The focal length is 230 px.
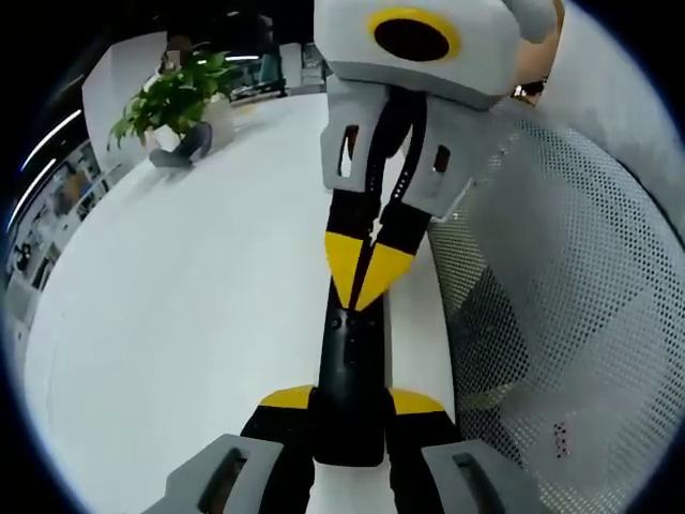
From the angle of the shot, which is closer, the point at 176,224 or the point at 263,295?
the point at 263,295

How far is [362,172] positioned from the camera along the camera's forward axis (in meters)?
0.09

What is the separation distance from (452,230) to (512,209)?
0.07m

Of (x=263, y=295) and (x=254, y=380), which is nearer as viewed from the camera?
(x=254, y=380)

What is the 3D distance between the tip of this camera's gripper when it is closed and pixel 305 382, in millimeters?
32

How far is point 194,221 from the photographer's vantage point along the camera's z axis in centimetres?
23.4

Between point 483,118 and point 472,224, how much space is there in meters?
0.13

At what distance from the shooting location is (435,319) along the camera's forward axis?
15.3cm

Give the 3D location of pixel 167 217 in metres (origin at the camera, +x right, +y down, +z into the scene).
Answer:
(-0.282, -0.087, 0.246)

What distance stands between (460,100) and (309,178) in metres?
0.25

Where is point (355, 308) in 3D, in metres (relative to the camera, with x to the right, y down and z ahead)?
(0.001, 0.018, 0.123)

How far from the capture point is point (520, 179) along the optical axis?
13.4cm

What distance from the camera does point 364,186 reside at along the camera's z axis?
3.77 inches

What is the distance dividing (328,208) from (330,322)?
14.6 centimetres

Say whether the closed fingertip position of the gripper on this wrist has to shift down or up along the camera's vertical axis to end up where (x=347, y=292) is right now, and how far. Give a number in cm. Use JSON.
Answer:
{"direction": "up", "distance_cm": 4.1}

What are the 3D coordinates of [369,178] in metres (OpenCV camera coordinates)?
(0.007, -0.045, 0.097)

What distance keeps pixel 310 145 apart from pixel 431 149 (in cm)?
36.1

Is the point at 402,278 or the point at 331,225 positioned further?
the point at 402,278

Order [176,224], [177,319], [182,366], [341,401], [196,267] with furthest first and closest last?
[176,224]
[196,267]
[177,319]
[182,366]
[341,401]

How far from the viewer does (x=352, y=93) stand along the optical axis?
7.8 centimetres

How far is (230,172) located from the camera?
31.3cm

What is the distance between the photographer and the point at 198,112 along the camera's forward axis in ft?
1.08

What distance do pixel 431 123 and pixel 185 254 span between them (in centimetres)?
25.2

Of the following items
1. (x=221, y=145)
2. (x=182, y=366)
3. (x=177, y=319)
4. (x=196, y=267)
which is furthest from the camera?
(x=221, y=145)

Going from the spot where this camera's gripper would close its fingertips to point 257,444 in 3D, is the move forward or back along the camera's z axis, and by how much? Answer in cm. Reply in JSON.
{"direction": "back", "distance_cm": 7.0}

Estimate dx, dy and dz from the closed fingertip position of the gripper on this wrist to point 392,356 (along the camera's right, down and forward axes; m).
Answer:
(0.027, 0.001, 0.014)

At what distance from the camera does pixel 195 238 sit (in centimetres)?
21.2
